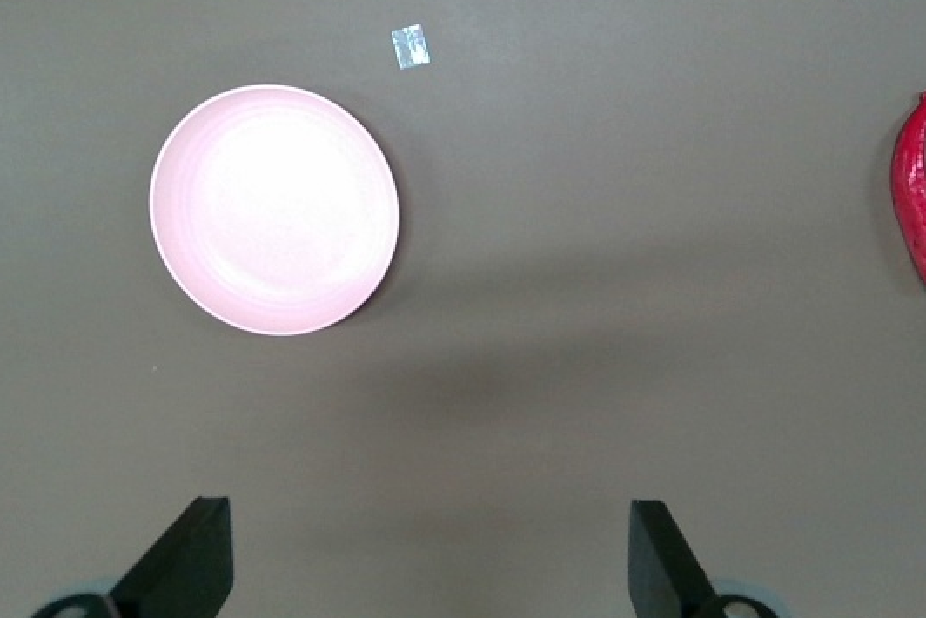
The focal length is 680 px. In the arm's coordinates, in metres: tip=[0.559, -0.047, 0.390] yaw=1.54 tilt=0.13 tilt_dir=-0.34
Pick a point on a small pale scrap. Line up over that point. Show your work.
Small pale scrap: pixel (409, 46)
Where the gripper would land: (481, 235)
Error right in the image ~ -0.054 m
Error up in the image ~ 0.150 m
Image right, in the arm's axes = (cos(yaw), sin(yaw)) = (cos(1.54), sin(1.54)) = (0.031, 1.000)
Image up, in the arm's axes = (-sin(yaw), cos(yaw)) = (-1.000, 0.031)
Move = error right * image right + error up * image up = -0.054 * (0.031, 1.000) + 0.150 * (-1.000, 0.031) = (-0.152, -0.049) m
New position = tip + move = (0.559, -0.047) + (-0.152, -0.049) = (0.407, -0.096) m
Distance to move = sqrt((-0.152)**2 + (-0.049)**2) = 0.160 m
Lined up before the move (within 0.02 m)? 0.160 >= 0.02, so no
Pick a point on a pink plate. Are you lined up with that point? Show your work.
Pink plate: pixel (274, 209)
Where the gripper would land: (481, 235)
Error right in the image ~ -0.169 m
Error up in the image ~ 0.024 m
Image right, in the arm's axes = (cos(yaw), sin(yaw)) = (cos(1.54), sin(1.54)) = (0.031, 1.000)
Image up, in the arm's axes = (-sin(yaw), cos(yaw)) = (-1.000, 0.031)
Move = error right * image right + error up * image up = -0.169 * (0.031, 1.000) + 0.024 * (-1.000, 0.031) = (-0.029, -0.168) m
New position = tip + move = (0.559, -0.047) + (-0.029, -0.168) = (0.530, -0.215) m
Distance to move = sqrt((-0.029)**2 + (-0.168)**2) = 0.170 m
Lined up (within 0.02 m)? 0.170 >= 0.02, so no
